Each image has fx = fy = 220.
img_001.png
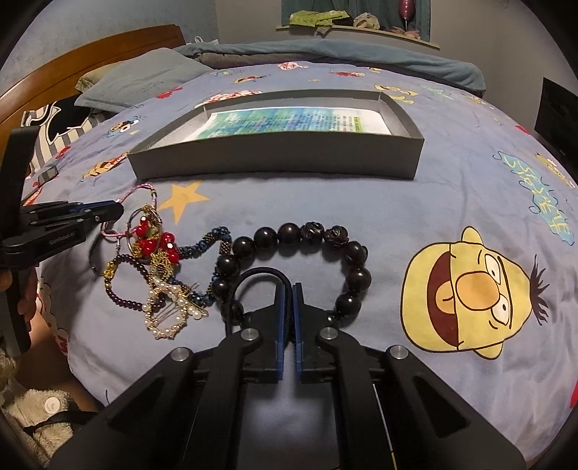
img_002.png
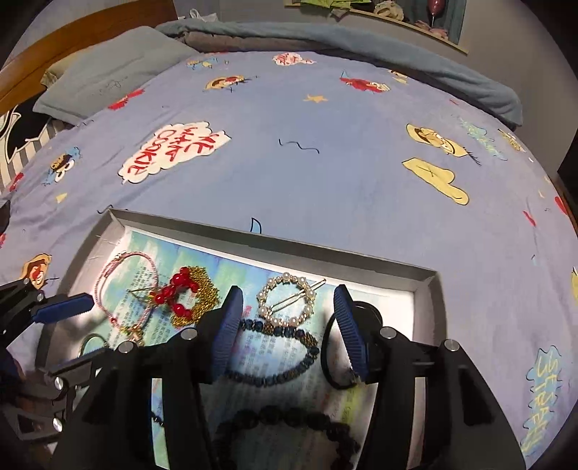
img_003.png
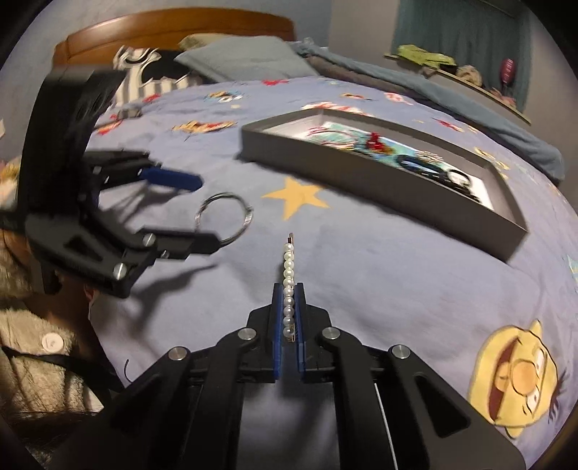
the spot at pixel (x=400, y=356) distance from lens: 61 mm
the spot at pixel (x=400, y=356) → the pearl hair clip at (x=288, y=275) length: 76 mm
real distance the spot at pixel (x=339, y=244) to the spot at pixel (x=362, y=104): 572 mm
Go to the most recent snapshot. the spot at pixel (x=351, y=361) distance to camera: 61 mm
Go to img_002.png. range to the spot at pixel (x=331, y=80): 452 mm
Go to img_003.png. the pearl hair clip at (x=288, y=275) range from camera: 124 mm
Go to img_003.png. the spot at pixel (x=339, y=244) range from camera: 147 mm
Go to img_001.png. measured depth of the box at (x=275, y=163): 170 mm
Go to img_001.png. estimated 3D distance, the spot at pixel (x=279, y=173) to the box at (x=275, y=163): 10 mm
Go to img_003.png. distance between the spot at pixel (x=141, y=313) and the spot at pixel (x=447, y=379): 199 mm
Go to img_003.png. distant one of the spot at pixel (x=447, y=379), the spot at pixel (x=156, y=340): the spot at pixel (x=156, y=340)
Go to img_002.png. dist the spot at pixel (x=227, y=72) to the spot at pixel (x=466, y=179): 634 mm
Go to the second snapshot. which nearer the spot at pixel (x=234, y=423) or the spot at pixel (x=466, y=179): the spot at pixel (x=234, y=423)
